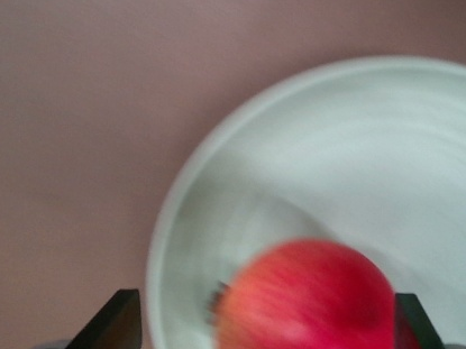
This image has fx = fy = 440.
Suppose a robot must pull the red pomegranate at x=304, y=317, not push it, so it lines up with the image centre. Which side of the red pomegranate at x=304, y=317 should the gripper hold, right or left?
left
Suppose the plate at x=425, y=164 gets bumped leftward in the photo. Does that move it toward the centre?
yes
